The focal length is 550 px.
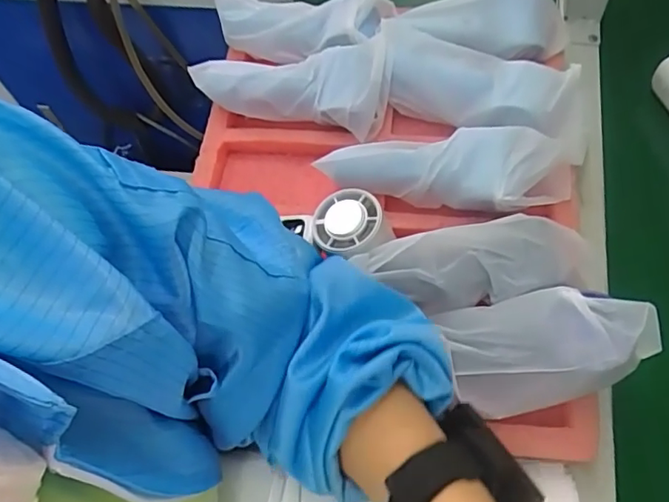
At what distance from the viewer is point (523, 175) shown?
0.416m

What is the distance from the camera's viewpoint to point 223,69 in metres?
0.497

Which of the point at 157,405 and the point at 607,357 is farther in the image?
the point at 607,357

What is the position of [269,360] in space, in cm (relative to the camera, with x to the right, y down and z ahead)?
(-3.7, 6.2, 31.6)

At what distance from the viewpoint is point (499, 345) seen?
1.195 feet

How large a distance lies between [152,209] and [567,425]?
30.3cm

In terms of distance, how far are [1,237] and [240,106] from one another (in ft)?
1.127

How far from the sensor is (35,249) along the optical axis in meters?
0.202

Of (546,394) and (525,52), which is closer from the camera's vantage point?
(546,394)

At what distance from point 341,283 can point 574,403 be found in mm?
180

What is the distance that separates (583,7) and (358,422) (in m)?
0.502

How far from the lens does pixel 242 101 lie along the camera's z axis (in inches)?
19.94

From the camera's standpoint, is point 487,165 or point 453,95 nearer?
point 487,165

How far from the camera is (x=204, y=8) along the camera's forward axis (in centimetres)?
74.3

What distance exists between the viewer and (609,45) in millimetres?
587

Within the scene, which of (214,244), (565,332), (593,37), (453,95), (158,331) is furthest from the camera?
(593,37)

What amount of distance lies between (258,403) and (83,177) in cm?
16.8

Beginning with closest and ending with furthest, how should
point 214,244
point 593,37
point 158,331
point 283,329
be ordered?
1. point 158,331
2. point 214,244
3. point 283,329
4. point 593,37

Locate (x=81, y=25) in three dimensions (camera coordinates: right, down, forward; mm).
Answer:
(-359, -320, 792)

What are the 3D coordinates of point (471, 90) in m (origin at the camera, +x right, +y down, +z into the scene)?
(0.119, -0.139, 0.480)

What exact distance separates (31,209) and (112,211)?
4.8cm

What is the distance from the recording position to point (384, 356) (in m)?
0.310

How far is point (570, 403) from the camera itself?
371mm
